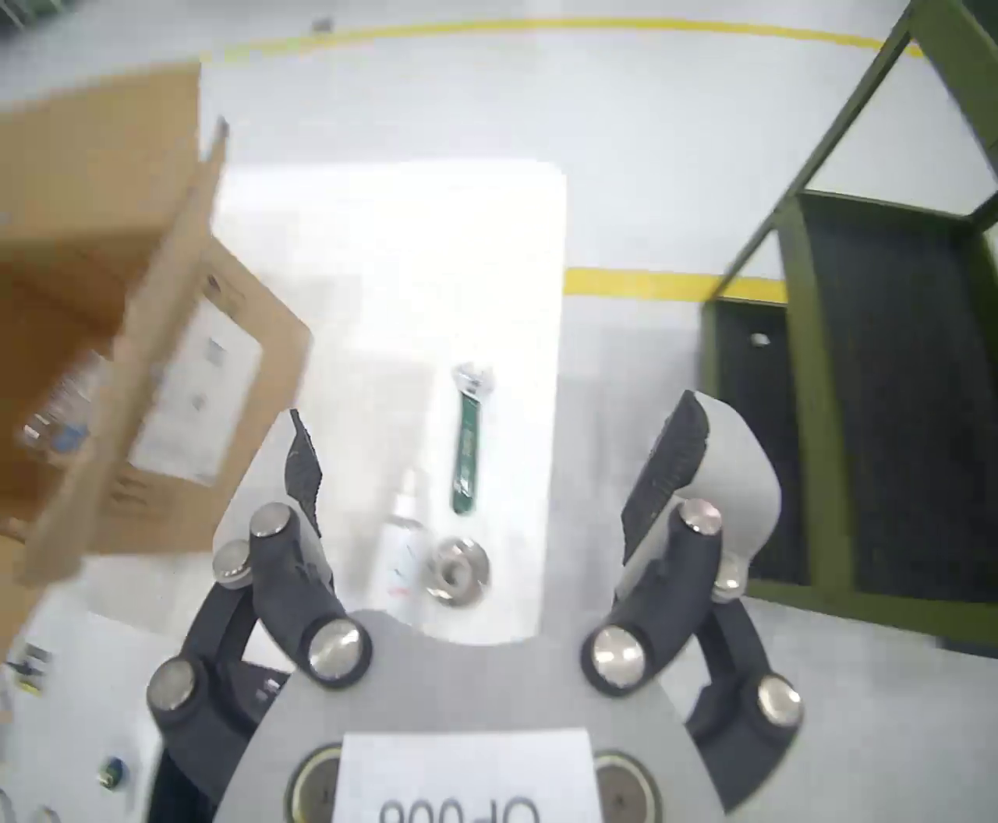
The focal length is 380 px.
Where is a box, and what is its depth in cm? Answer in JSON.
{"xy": [112, 264], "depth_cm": 30.6}
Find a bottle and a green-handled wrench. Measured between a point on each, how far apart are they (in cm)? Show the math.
Bottle: at (396, 573), depth ~ 32.5 cm
Green-handled wrench: at (472, 381), depth ~ 36.9 cm
Difference across the image ~ 18.2 cm
Depth difference = 36.9 - 32.5 = 4.4 cm
Straight-line distance = sqrt(difference across the image**2 + depth difference**2) = sqrt(18.2**2 + 4.4**2) = 18.7 cm
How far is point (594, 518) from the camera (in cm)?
89.1
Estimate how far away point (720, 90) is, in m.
1.392
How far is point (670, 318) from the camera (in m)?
1.055
